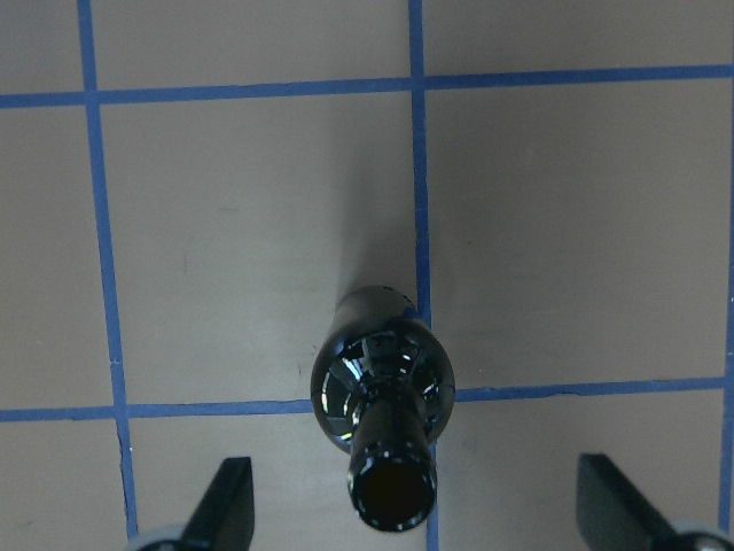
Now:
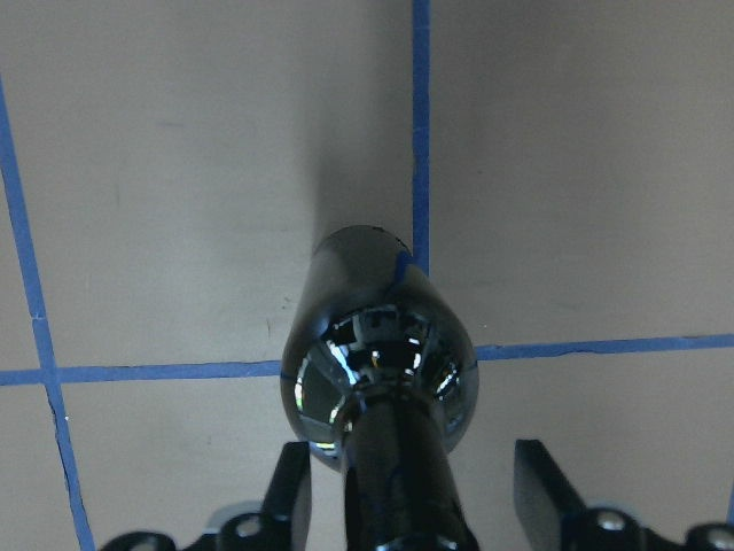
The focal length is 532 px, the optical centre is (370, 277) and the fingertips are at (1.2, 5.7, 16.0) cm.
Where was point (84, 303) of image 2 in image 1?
[152, 350]
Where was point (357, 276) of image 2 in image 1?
[366, 312]
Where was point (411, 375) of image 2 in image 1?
[403, 374]
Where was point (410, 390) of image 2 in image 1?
[402, 383]
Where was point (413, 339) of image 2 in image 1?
[406, 355]
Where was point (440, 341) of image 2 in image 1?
[426, 359]
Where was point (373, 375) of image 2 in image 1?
[373, 371]
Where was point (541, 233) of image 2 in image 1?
[523, 292]
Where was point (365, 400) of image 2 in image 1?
[366, 387]
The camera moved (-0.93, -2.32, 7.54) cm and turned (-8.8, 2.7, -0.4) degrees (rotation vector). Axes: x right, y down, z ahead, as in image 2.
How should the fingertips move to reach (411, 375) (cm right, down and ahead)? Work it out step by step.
Match in image 1: (403, 374)
Lens distortion: small
With the camera's turn undone = (403, 374) rotated by (8.8, -2.7, 0.4) degrees = (377, 291)
Disparity in y = 291 − 375 = -84 px
Pixels from centre = 291 − 277 = 14 px
Depth = (focal length × move down − pixels from centre × move ahead) / disparity = (532 × (-2.32) − 14 × 7.54) / (-84) = (-1234.24 − 105.56) / (-84) = -1339.8 / (-84) = 15.9 cm
Right of the camera = (x − centre x) × depth / focal length = (411 − 370) × 15.9 / 532 = 1.2 cm
Down from the camera = (y − centre y) × depth / focal length = (375 − 277) × 15.9 / 532 = 2.9 cm
Offset = (right, down, depth) − fingertips = (1.2, 2.9, 15.9) − (1.2, 5.7, 16.0) = (0.0, -2.8, -0.1) cm
Between the fingers? no
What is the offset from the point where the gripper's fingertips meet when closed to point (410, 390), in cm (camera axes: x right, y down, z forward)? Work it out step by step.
Match in image 1: (402, 383)
Lens distortion: small
With the camera's turn undone = (402, 383) rotated by (8.8, -2.7, 0.4) degrees = (376, 300)
Disparity in y = 300 − 390 = -90 px
Pixels from centre = 300 − 277 = 23 px
Depth = (focal length × move down − pixels from centre × move ahead) / disparity = (532 × (-2.32) − 23 × 7.54) / (-90) = (-1234.24 − 173.42) / (-90) = -1407.66 / (-90) = 15.6 cm
Right of the camera = (x − centre x) × depth / focal length = (410 − 370) × 15.6 / 532 = 1.2 cm
Down from the camera = (y − centre y) × depth / focal length = (390 − 277) × 15.6 / 532 = 3.3 cm
Offset = (right, down, depth) − fingertips = (1.2, 3.3, 15.6) − (1.2, 5.7, 16.0) = (0.0, -2.4, -0.4) cm
Between the fingers? no
